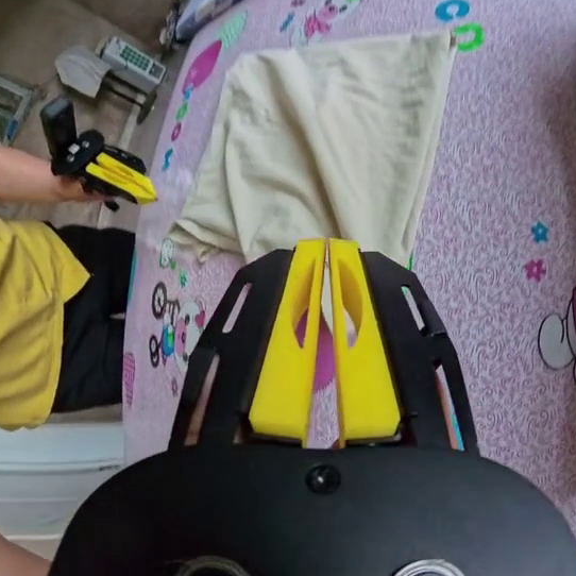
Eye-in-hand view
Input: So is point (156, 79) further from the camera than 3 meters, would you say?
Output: No
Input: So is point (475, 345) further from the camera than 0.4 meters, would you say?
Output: No
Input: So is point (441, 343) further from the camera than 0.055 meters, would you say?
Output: Yes
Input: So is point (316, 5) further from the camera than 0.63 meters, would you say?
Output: No
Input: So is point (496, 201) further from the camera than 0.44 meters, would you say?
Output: No
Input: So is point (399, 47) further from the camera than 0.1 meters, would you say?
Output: Yes
